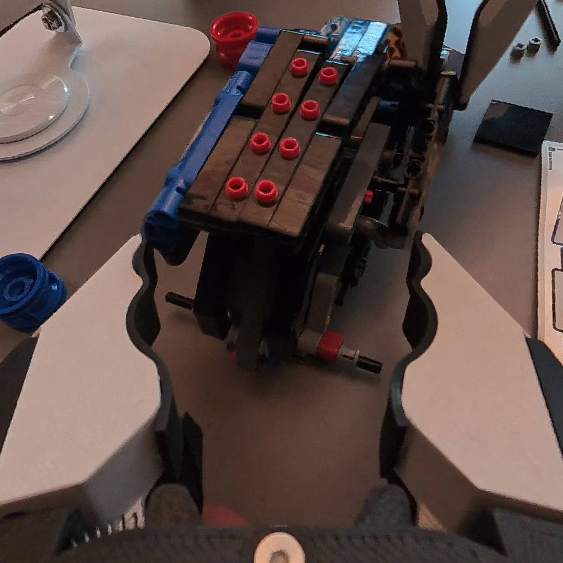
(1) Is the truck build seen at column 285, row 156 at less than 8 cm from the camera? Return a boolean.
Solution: false
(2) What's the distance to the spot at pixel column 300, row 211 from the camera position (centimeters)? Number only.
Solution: 10.2
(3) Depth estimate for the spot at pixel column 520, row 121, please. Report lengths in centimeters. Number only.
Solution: 21.8
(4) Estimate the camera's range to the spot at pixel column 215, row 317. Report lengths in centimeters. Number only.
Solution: 13.2
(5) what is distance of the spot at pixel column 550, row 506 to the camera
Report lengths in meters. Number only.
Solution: 0.059
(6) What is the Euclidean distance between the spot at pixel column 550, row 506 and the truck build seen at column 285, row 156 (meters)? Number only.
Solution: 0.090
